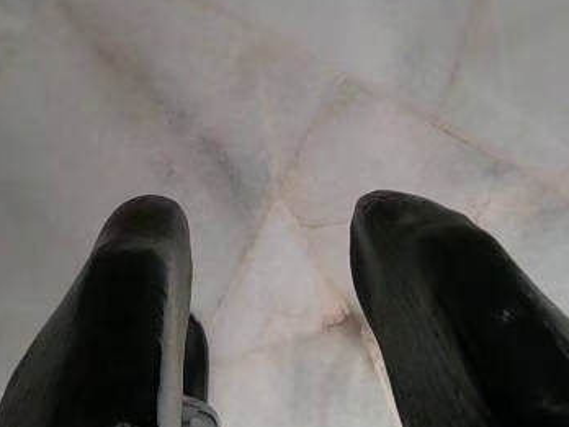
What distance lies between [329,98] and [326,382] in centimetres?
28.4

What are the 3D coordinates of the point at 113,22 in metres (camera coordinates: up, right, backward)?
(0.200, -0.178, -0.663)

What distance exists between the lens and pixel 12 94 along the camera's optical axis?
2.106 ft

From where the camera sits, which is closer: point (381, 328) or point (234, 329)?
point (381, 328)

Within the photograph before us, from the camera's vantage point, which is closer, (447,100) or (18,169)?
(18,169)

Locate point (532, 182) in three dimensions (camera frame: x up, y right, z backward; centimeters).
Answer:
(3.4, 25.5, -72.1)

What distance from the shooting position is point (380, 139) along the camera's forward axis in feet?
2.29

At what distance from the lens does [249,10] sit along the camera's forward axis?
2.251 ft

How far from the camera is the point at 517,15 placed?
734 millimetres

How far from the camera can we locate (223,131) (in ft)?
2.21

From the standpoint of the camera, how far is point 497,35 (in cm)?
72.8

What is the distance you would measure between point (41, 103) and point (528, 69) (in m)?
0.52

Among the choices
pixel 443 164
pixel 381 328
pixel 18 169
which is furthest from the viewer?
pixel 443 164

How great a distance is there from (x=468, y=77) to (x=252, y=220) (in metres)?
0.28

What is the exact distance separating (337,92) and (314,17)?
0.278ft

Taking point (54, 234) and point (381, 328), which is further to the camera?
point (54, 234)

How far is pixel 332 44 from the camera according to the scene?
2.288 feet

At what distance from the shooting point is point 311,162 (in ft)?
2.24

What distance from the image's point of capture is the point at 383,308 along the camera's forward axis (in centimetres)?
9.2

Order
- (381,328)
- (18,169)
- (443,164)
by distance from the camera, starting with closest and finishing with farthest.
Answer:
(381,328) < (18,169) < (443,164)

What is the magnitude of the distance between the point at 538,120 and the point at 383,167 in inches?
6.95

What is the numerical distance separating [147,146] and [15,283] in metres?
0.19

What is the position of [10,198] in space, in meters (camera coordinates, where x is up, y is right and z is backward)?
(0.014, -0.273, -0.635)
